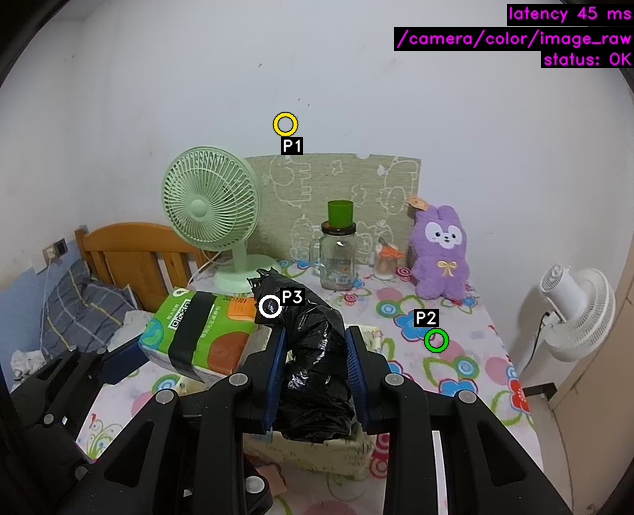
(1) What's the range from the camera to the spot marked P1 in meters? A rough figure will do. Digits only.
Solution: 0.51
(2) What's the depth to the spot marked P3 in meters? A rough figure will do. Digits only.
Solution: 0.12
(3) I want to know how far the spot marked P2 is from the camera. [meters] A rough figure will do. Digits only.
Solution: 0.38
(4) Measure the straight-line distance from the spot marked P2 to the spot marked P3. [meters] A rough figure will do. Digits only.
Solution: 0.36
